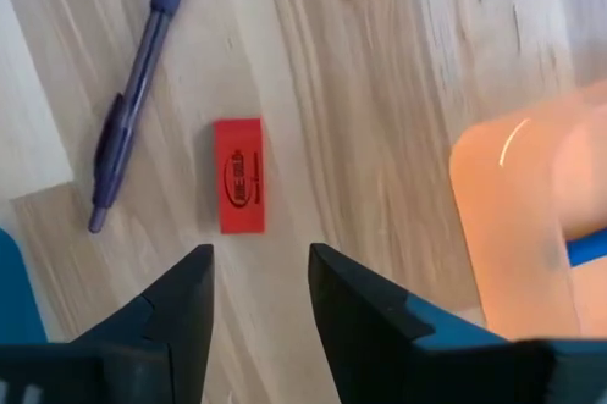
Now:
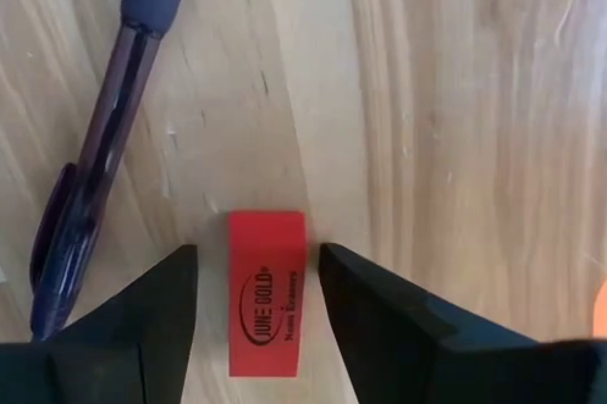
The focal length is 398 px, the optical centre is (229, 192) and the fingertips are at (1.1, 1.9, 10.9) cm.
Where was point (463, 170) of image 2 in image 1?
[350, 85]
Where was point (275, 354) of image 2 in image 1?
[249, 214]
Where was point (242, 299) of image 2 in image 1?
[225, 174]
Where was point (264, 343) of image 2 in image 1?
[242, 206]
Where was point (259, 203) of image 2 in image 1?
[232, 114]
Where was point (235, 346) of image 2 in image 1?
[223, 209]
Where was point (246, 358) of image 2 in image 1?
[231, 218]
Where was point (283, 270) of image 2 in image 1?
[249, 151]
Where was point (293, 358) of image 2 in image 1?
[261, 217]
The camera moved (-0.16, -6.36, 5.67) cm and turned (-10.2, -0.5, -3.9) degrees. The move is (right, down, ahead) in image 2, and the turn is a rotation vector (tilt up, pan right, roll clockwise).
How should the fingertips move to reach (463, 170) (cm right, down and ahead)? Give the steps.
In image 1: (350, 85)
Lens distortion: small
Corrected for the turn = (350, 85) rotated by (10.2, 0.5, 3.9) degrees = (372, 13)
Parallax in y = 13 - 170 = -157 px
Pixels from centre = 13 - 192 = -179 px
Depth = (focal length * move down - pixels from centre * move ahead) / parallax = (398 * (-6.36) - (-179) * 5.67) / (-157) = (-2531.28 - (-1014.93)) / (-157) = -1516.35 / (-157) = 9.7 cm
Right of the camera = (x - centre x) * depth / focal length = (463 - 229) * 9.7 / 398 = 5.7 cm
Down from the camera = (y - centre y) * depth / focal length = (170 - 192) * 9.7 / 398 = -0.5 cm
From the fingertips = (right, down, depth) - fingertips = (5.7, -0.5, 9.7) - (1.1, 1.9, 10.9) = (4.6, -2.4, -1.2) cm
Would closing now pinch that exact spot? no
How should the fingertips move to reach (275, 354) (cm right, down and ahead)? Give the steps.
In image 1: (249, 214)
Lens distortion: small
Corrected for the turn = (249, 214) rotated by (10.2, 0.5, 3.9) degrees = (253, 144)
Parallax in y = 144 - 354 = -210 px
Pixels from centre = 144 - 192 = -48 px
Depth = (focal length * move down - pixels from centre * move ahead) / parallax = (398 * (-6.36) - (-48) * 5.67) / (-210) = (-2531.28 - (-272.16)) / (-210) = -2259.12 / (-210) = 10.8 cm
Right of the camera = (x - centre x) * depth / focal length = (275 - 229) * 10.8 / 398 = 1.2 cm
Down from the camera = (y - centre y) * depth / focal length = (354 - 192) * 10.8 / 398 = 4.4 cm
From the fingertips = (right, down, depth) - fingertips = (1.2, 4.4, 10.8) - (1.1, 1.9, 10.9) = (0.1, 2.5, -0.1) cm
Would closing now pinch that exact spot? no
